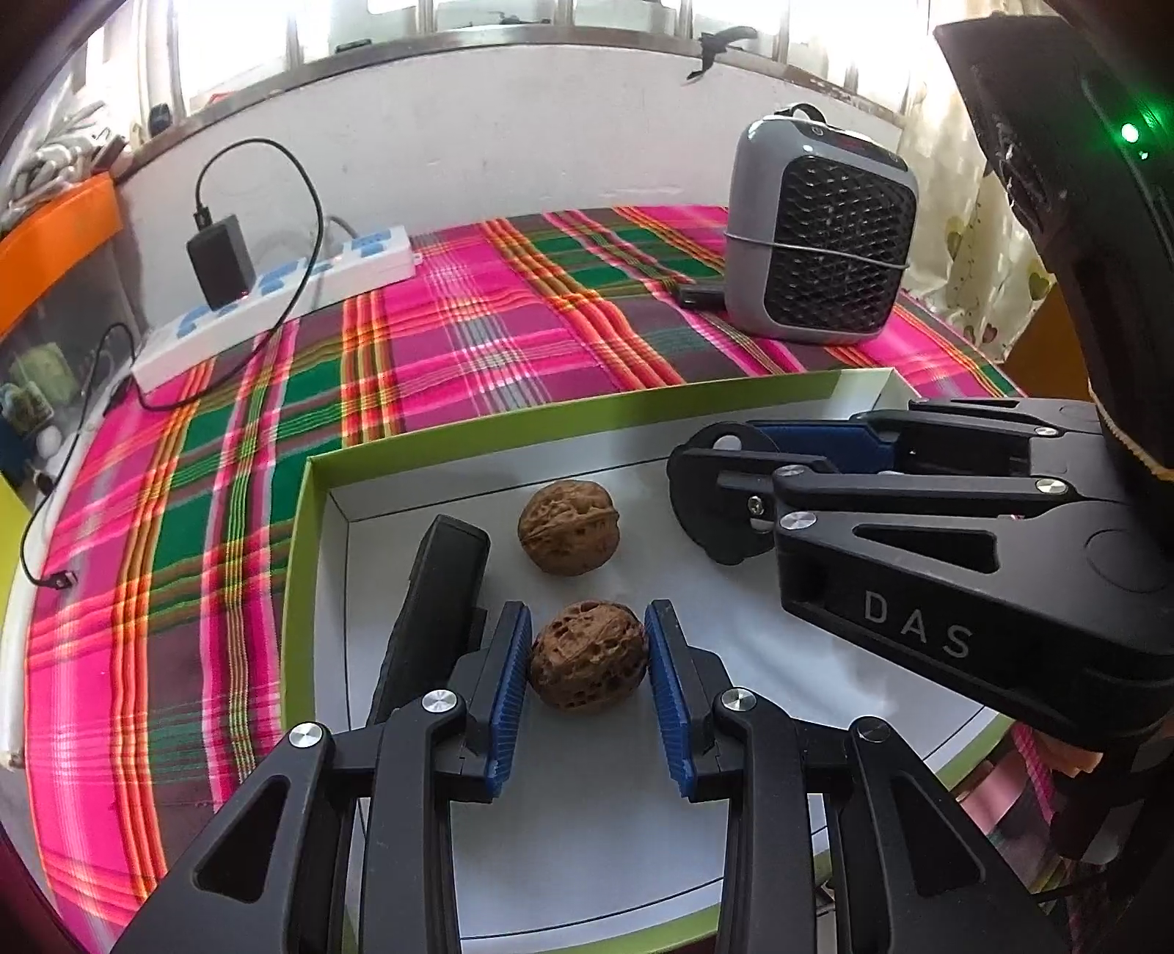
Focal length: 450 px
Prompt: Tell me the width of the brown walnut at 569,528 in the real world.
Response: 2.9 cm

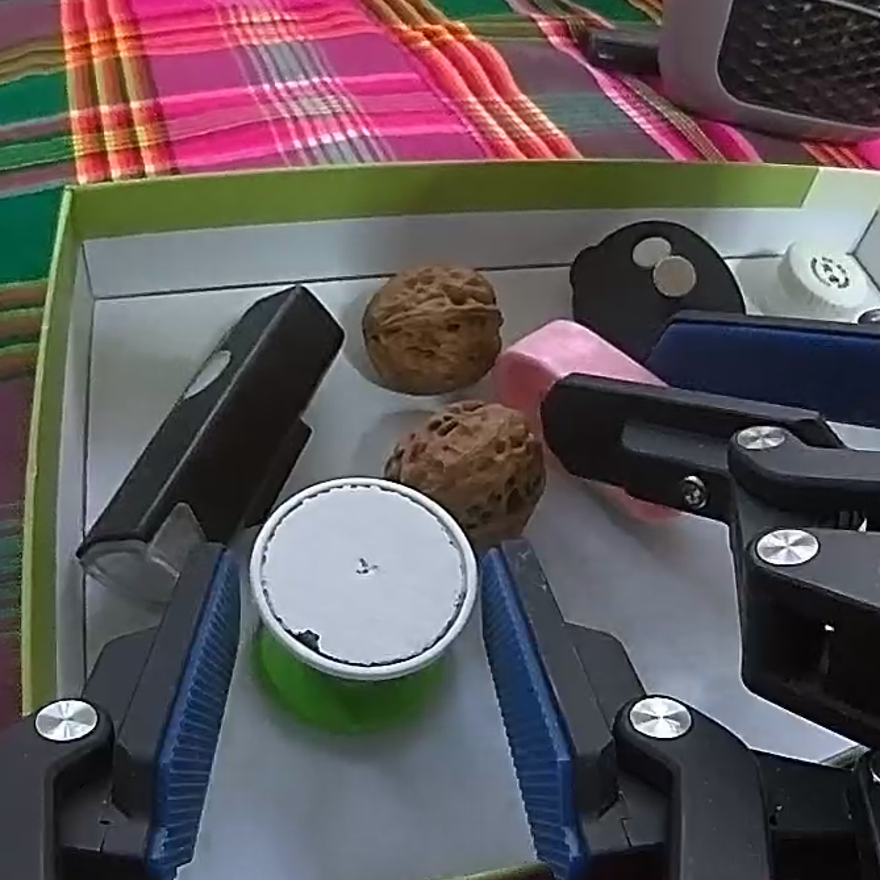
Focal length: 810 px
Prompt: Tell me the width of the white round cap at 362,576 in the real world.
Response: 3.3 cm

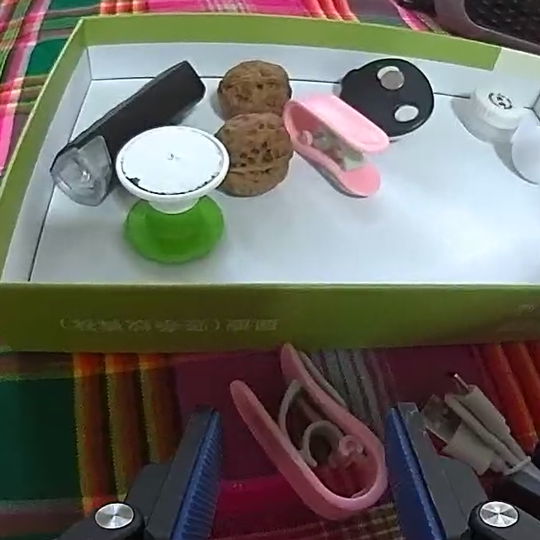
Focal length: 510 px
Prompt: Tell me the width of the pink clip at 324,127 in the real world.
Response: 2.6 cm

